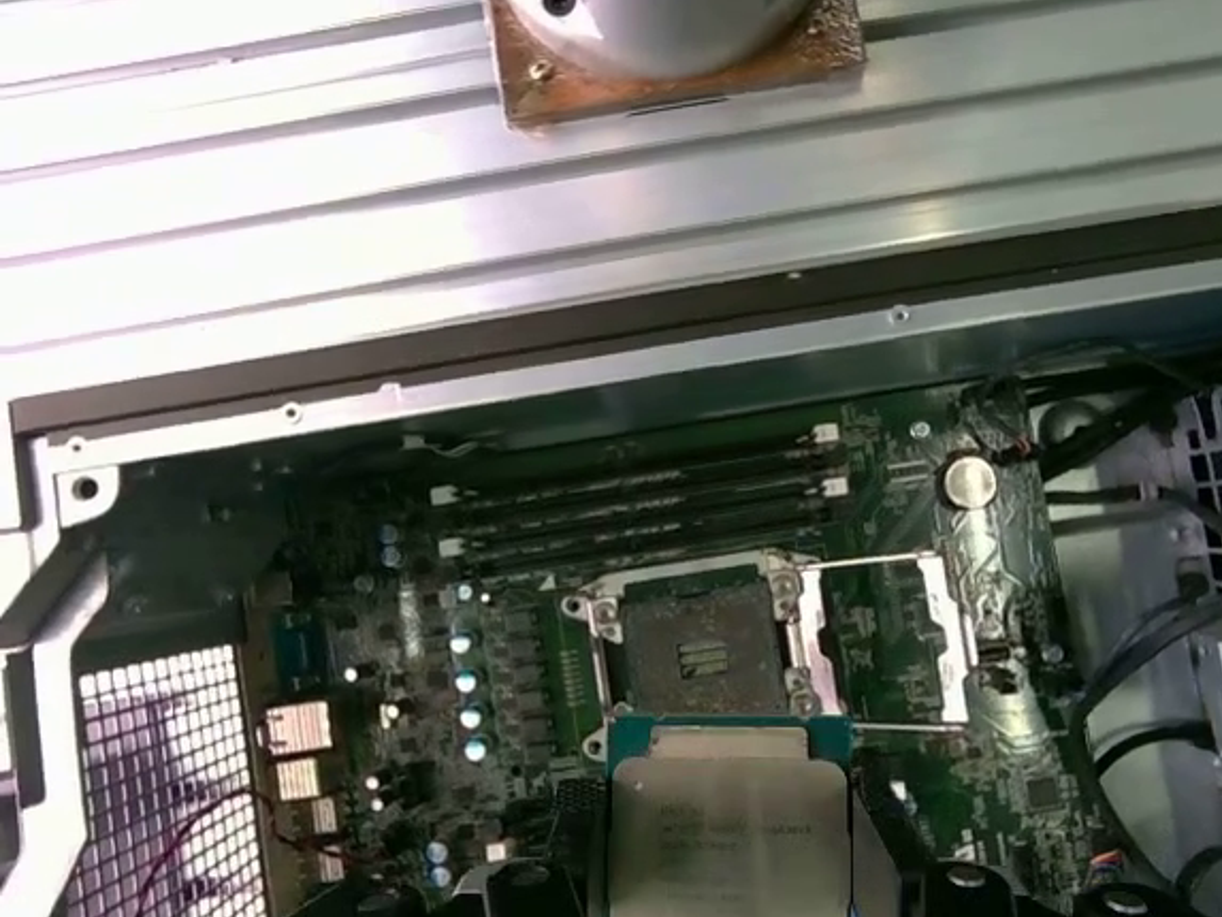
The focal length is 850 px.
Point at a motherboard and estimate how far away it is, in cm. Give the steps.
Location: (903, 581)
Edge pixels: (273, 633), (1066, 649)
Span in pixels = √((1066 - 273)² + (649 - 633)²) = 793 px
Real span ≈ 30.7 cm
Distance from the camera = focal length · real span / span in pixels = 850 · 30.7 / 793 = 32.9 cm
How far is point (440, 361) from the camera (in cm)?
18.8
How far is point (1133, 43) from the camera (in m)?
0.364
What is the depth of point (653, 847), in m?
0.150
